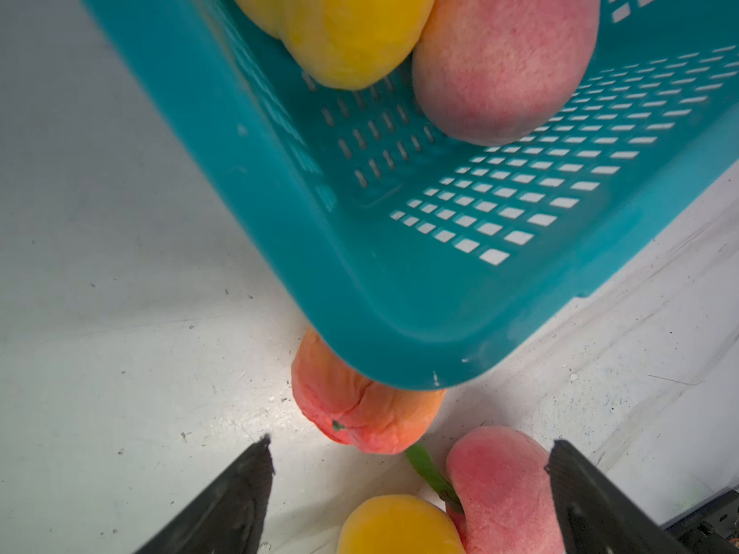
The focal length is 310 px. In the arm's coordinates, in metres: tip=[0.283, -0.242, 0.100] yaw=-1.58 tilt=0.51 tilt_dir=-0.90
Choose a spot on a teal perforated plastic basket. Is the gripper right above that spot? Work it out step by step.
Teal perforated plastic basket: pixel (430, 243)
Going straight down, the gripper lands at: (382, 423)
Gap right in the image ≈ 0.019 m
Gap up in the image ≈ 0.058 m
Image right, in the arm's axes = (cos(yaw), sin(yaw)) = (cos(-1.58), sin(-1.58)) = (-0.009, -1.000)
Image up, in the arm's axes = (-sin(yaw), cos(yaw)) = (1.000, -0.009)
Move = gap right × image right + gap up × image up = 0.019 × (-0.009, -1.000) + 0.058 × (1.000, -0.009) = (0.058, -0.020) m
New position = tip + move = (0.283, -0.242) + (0.058, -0.020) = (0.341, -0.262) m
Distance to move = √(0.058² + (-0.020)²) = 0.061 m
Lined up (within 0.02 m)? 0.061 ≥ 0.02, so no
